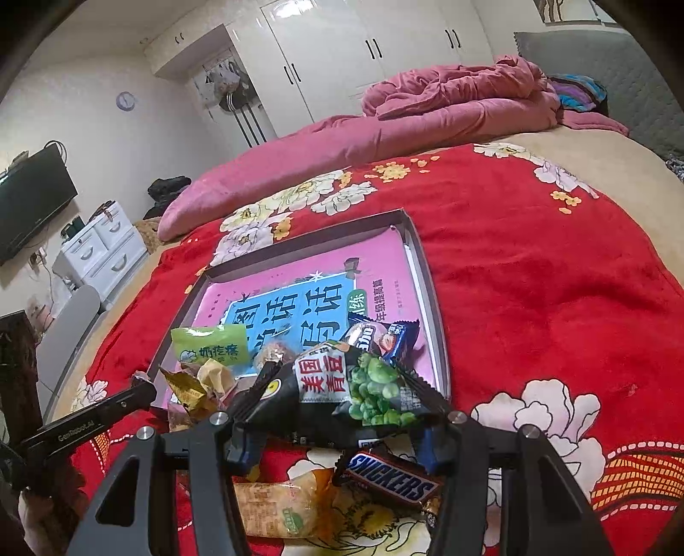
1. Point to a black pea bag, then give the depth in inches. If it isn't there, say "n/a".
(342, 385), 3.4 in
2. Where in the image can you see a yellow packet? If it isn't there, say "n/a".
(282, 507)
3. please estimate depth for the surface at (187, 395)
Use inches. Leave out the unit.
4.7
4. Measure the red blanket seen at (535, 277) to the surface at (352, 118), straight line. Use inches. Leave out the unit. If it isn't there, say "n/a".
35.6
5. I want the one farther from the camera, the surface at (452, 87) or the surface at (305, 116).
surface at (305, 116)
